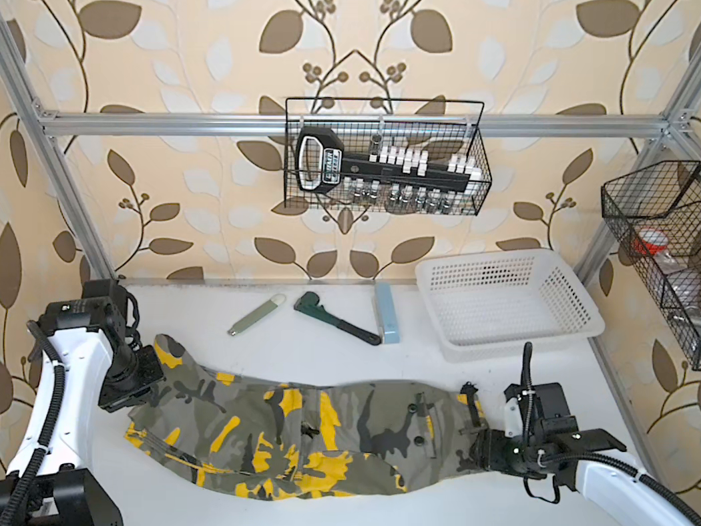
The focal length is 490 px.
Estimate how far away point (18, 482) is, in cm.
43.3
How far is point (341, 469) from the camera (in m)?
0.897
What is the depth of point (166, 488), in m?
0.855
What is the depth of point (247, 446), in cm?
92.6
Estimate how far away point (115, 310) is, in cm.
60.4
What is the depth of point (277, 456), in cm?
91.6
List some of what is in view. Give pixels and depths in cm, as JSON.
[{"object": "pale green utility knife", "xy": [265, 308], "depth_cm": 117.0}]
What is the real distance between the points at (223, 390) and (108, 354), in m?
0.424
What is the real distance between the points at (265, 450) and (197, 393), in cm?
16.6
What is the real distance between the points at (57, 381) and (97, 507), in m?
0.133
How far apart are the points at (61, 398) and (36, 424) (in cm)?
3.3
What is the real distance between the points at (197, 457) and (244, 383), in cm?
19.6
